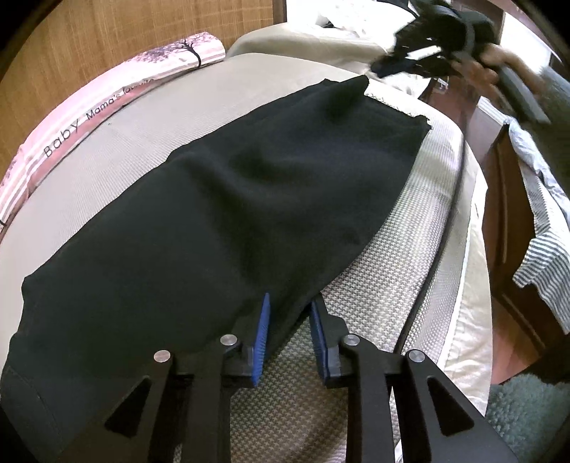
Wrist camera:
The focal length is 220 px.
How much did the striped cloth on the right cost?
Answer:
I can't tell what the striped cloth cost from a photo.
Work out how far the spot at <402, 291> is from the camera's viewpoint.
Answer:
12.8 centimeters.
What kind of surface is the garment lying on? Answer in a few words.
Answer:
A padded, beige textured surface
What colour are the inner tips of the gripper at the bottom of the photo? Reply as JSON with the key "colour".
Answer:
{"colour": "blue"}
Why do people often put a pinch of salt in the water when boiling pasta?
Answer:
The salt seasons the pasta as it cooks, giving it more flavour.
